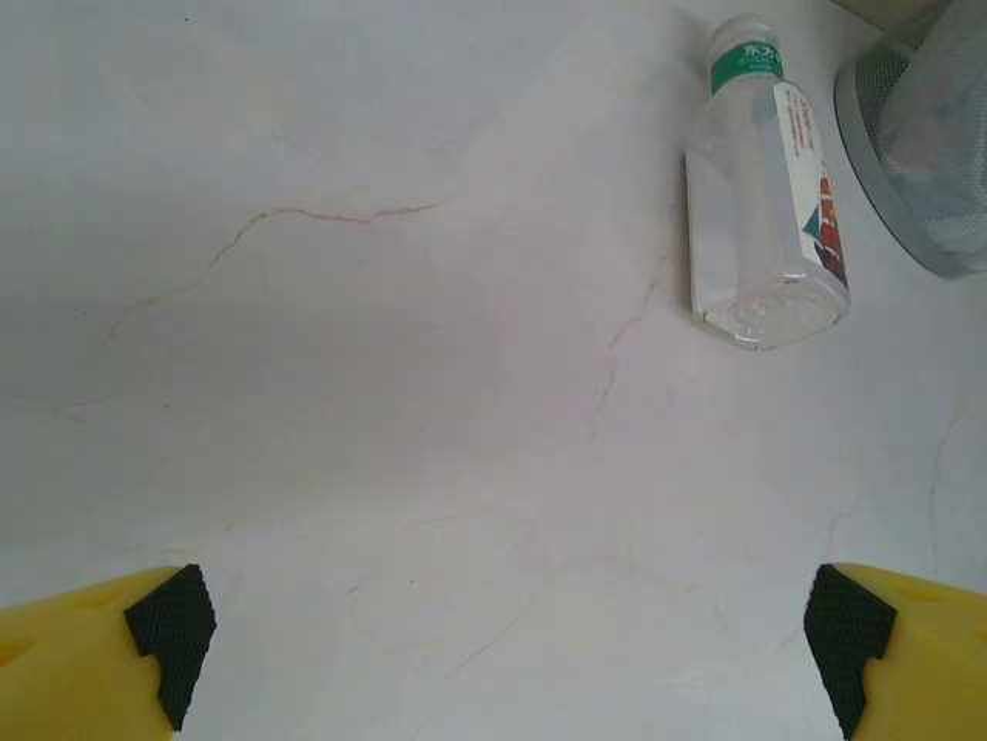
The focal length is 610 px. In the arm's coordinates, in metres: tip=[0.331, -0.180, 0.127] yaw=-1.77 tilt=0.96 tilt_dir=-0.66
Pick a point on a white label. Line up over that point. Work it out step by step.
White label: pixel (796, 116)
Going straight down, the gripper lands at: (309, 602)
Gap right in the image: about 0.199 m
Gap up in the image: about 0.224 m
Image right, in the arm's axes = (cos(yaw), sin(yaw)) = (cos(-1.77), sin(-1.77)) = (-0.198, -0.980)
Image up, in the arm's axes = (-sin(yaw), cos(yaw)) = (0.980, -0.198)
Move = gap right * image right + gap up * image up = 0.199 * (-0.198, -0.980) + 0.224 * (0.980, -0.198) = (0.180, -0.239) m
New position = tip + move = (0.331, -0.180) + (0.180, -0.239) = (0.511, -0.419) m
Distance to move = sqrt(0.180^2 + (-0.239)^2) = 0.299 m
Lined up before the move (within 0.02 m)? 0.299 >= 0.02, so no
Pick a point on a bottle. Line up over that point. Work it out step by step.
Bottle: pixel (768, 274)
Going straight down, the gripper lands at: (309, 602)
Gap right in the image: about 0.171 m
Gap up in the image: about 0.132 m
Image right, in the arm's axes = (cos(yaw), sin(yaw)) = (cos(-1.77), sin(-1.77)) = (-0.198, -0.980)
Image up, in the arm's axes = (-sin(yaw), cos(yaw)) = (0.980, -0.198)
Move = gap right * image right + gap up * image up = 0.171 * (-0.198, -0.980) + 0.132 * (0.980, -0.198) = (0.096, -0.194) m
New position = tip + move = (0.331, -0.180) + (0.096, -0.194) = (0.427, -0.374) m
Distance to move = sqrt(0.096^2 + (-0.194)^2) = 0.216 m
Lined up before the move (within 0.02 m)? 0.216 >= 0.02, so no
